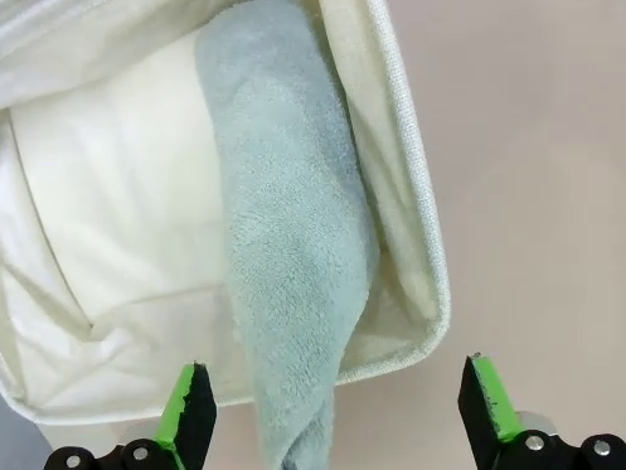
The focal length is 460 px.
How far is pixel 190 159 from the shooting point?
0.31 metres

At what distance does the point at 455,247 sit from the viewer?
1.131 ft

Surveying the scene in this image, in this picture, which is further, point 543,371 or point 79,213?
point 543,371

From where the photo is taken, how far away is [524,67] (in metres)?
0.30

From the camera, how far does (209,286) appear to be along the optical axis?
336 millimetres

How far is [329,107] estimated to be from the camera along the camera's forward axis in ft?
0.76

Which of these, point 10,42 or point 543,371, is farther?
point 543,371

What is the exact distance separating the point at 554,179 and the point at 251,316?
0.28 metres

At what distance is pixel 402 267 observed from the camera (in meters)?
0.23

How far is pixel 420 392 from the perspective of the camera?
38.6 cm

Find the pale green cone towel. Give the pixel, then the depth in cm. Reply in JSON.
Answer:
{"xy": [287, 256], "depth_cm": 17.8}

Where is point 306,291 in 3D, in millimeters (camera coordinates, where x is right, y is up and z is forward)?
(-2, -22, 173)

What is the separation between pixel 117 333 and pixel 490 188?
29.6 cm

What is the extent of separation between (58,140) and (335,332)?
255 mm

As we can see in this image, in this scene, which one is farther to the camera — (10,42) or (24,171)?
(24,171)

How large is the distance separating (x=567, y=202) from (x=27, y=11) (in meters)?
0.39

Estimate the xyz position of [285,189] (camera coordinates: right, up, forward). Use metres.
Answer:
(-0.012, 0.019, 0.193)

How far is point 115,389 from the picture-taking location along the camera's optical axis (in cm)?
25.3
